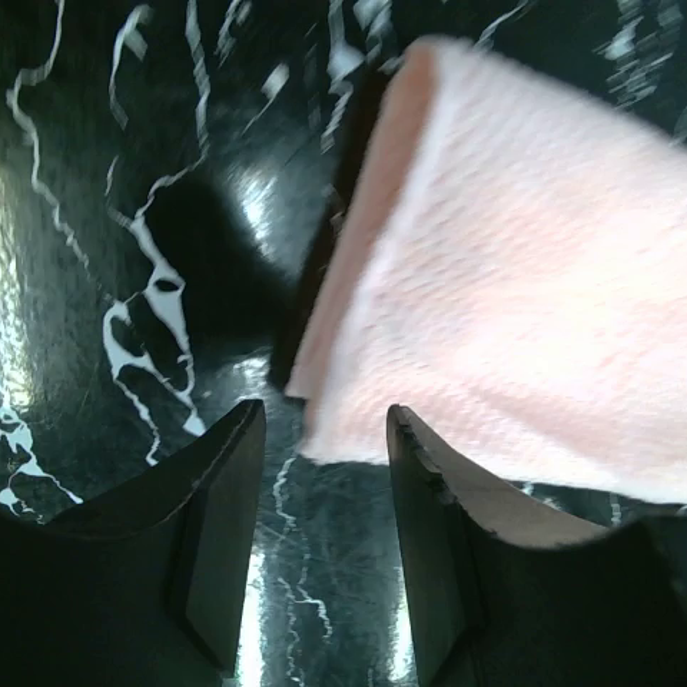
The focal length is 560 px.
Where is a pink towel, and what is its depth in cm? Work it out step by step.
Position in the image: (557, 279)
Edges: (533, 480), (580, 93)
Size in the image = √((580 - 533)² + (480 - 93)²) = 390 px
True size ≈ 13.0 cm
Depth = focal length × true size / size in the image = 560 × 13.0 / 390 = 18.7 cm
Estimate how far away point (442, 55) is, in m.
0.142
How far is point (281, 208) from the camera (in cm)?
16.7
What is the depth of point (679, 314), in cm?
20.4
